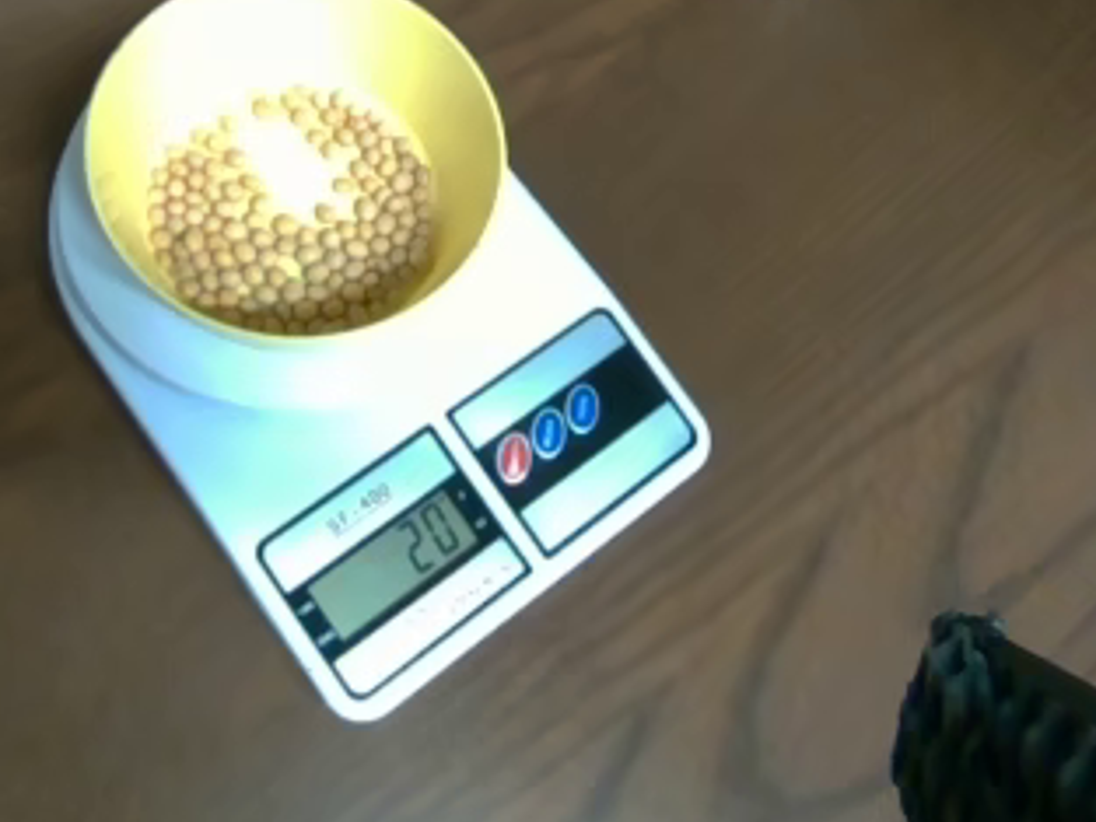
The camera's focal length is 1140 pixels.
(1) For a 5 centimetres opening, is the yellow bowl located at <281, 29> narrow enough?
Options: Yes | No
Solution: No
(2) Guess how far the yellow bowl located at <281, 29> is from the lens.
Options: 24.4 centimetres | 52.7 centimetres | 35.8 centimetres
Solution: 35.8 centimetres
(3) What depth does the camera see the scale located at <414, 484> at?
Options: 35.3 centimetres | 16.2 centimetres
Solution: 35.3 centimetres
(4) Distance of the yellow bowl located at <281, 29> relative to the scale located at <414, 484>?
Options: 14.8 centimetres | 32.5 centimetres
Solution: 14.8 centimetres
